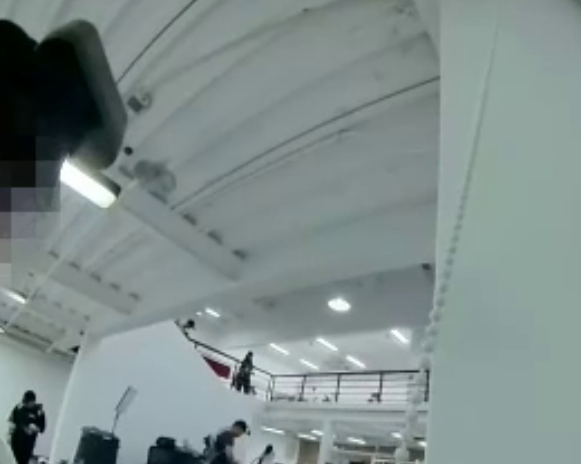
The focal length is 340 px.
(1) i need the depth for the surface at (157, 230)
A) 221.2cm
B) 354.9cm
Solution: A) 221.2cm
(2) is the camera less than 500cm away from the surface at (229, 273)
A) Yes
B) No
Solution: A) Yes
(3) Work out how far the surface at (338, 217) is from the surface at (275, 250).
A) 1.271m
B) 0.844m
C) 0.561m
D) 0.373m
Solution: C) 0.561m
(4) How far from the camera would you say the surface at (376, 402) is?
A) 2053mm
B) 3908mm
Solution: B) 3908mm
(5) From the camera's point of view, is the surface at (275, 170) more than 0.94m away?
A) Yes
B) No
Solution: A) Yes
